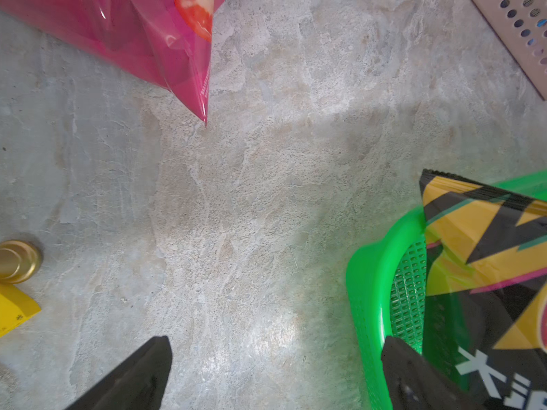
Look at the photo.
Prompt: I'd like the distance from the camera to the spot at pixel 86,270.
(1) 291 mm
(2) 121 mm
(3) 78 mm
(4) 187 mm
Response: 4

Prompt: I'd like the distance from the camera to the spot at pixel 40,264.
(1) 179 mm
(2) 96 mm
Response: 1

Prompt: I'd like the distance from the camera to the spot at pixel 454,373.
(1) 245 mm
(2) 126 mm
(3) 477 mm
(4) 65 mm
Response: 2

Prompt: I'd like the distance from the camera to the spot at pixel 492,61.
(1) 62 mm
(2) 301 mm
(3) 28 mm
(4) 137 mm
Response: 2

Prompt: I'd like the distance from the camera to the spot at pixel 175,314.
(1) 200 mm
(2) 439 mm
Response: 1

Prompt: I'd like the distance from the camera to the spot at pixel 241,34.
(1) 491 mm
(2) 1060 mm
(3) 106 mm
(4) 228 mm
Response: 4

Prompt: Estimate, in the real 3D scene, the distance from the spot at pixel 175,314 to the spot at pixel 86,270.
(1) 154 mm
(2) 78 mm
Response: 2

Prompt: What is the distance between the camera and the spot at pixel 158,123?
(1) 206 mm
(2) 362 mm
Response: 1

